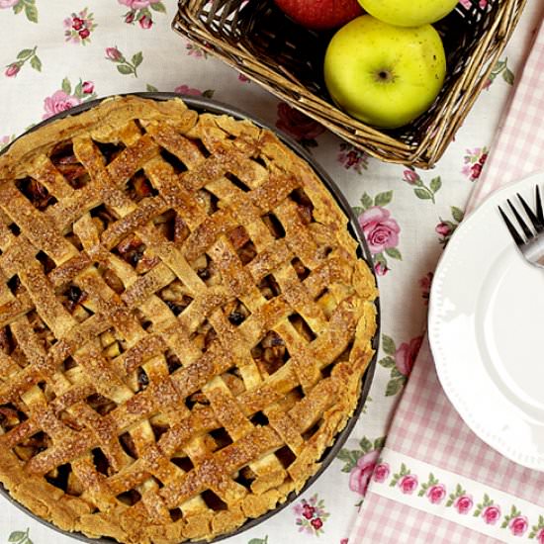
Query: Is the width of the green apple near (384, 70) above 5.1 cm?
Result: yes
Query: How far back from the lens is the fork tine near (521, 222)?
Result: 88.5 cm
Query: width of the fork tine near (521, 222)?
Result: 0.4 cm
